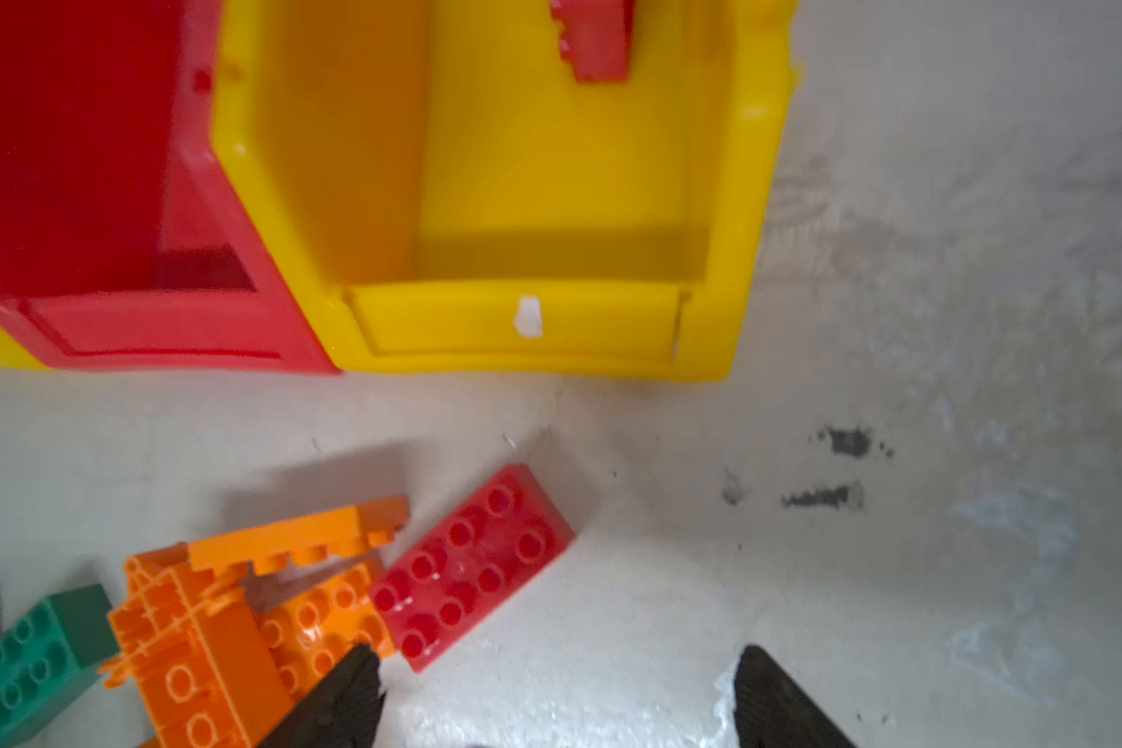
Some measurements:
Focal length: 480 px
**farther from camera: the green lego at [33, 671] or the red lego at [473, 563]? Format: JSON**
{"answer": "green lego"}

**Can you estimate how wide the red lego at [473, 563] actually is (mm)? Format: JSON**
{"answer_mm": 31}

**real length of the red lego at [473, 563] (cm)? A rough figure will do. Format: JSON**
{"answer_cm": 7}

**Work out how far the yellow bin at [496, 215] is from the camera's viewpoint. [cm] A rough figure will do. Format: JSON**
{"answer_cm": 17}

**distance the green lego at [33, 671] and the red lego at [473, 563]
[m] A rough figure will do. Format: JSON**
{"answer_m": 0.18}

